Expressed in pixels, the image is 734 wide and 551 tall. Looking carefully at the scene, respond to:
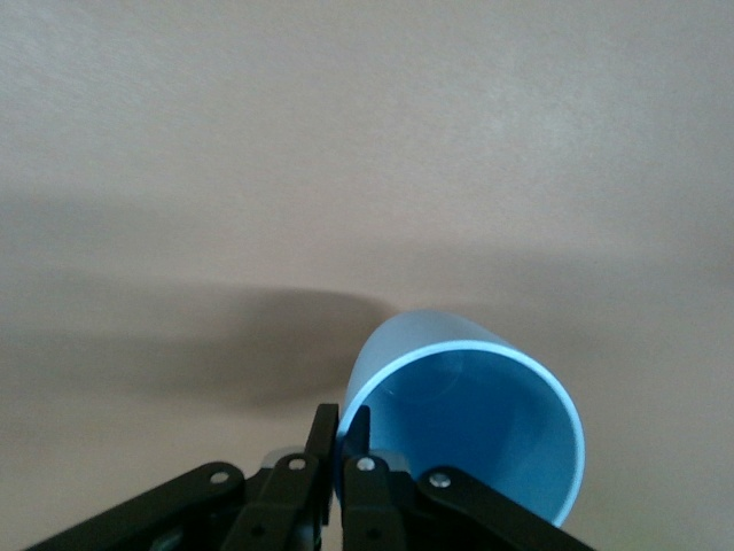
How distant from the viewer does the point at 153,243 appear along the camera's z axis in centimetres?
24.0

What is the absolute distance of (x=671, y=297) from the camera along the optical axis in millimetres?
302

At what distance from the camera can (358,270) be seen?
0.26 metres

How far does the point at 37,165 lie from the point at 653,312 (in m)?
0.38

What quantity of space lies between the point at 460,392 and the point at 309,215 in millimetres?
126

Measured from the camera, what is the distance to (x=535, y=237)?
0.27 metres

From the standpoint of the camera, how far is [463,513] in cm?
9.8

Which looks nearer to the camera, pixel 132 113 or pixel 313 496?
pixel 313 496

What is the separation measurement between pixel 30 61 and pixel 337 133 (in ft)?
0.49

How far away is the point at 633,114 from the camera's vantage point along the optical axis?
0.866 feet

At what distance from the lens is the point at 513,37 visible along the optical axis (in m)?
0.24

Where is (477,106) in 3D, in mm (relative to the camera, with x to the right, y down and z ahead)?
(60, -98, 248)

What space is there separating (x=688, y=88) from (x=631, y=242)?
0.10 m

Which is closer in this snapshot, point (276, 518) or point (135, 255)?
point (276, 518)

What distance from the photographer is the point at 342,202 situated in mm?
250

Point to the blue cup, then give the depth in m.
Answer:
[465,419], 0.208 m

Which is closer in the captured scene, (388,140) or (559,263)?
(388,140)

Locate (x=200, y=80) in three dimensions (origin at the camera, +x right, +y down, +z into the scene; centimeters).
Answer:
(-8.6, -10.1, 22.3)
